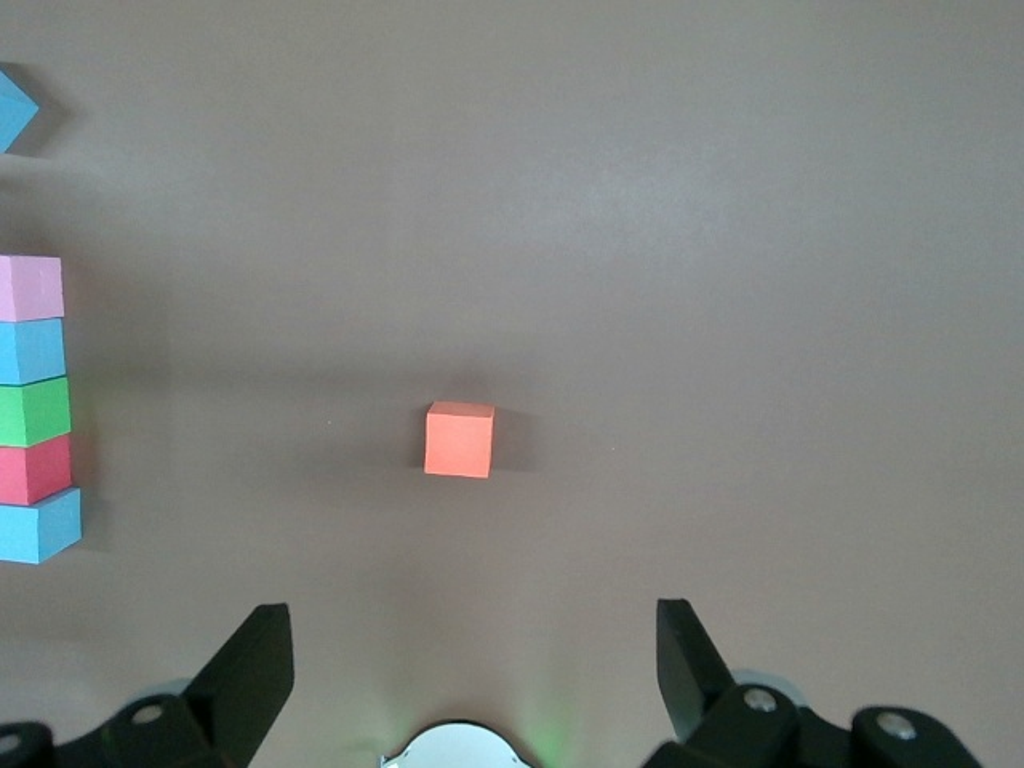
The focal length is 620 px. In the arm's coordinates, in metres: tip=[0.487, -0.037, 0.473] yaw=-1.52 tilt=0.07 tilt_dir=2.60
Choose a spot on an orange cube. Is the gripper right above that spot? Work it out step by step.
Orange cube: at (458, 439)
Going straight down, the gripper lands at: (518, 364)
Offset right in the image ≈ -0.056 m
Offset up in the image ≈ -0.063 m
Image right, in the arm's axes = (cos(yaw), sin(yaw)) = (cos(-1.52), sin(-1.52)) = (0.051, -0.999)
Image up, in the arm's axes = (-sin(yaw), cos(yaw)) = (0.999, 0.051)
Move = offset right × image right + offset up × image up = -0.056 × (0.051, -0.999) + (-0.063) × (0.999, 0.051) = (-0.066, 0.053) m
New position = tip + move = (0.487, -0.037) + (-0.066, 0.053) = (0.421, 0.016) m
Length of the move = √((-0.066)² + 0.053²) = 0.085 m
Lined up (within 0.02 m)? 0.085 ≥ 0.02, so no
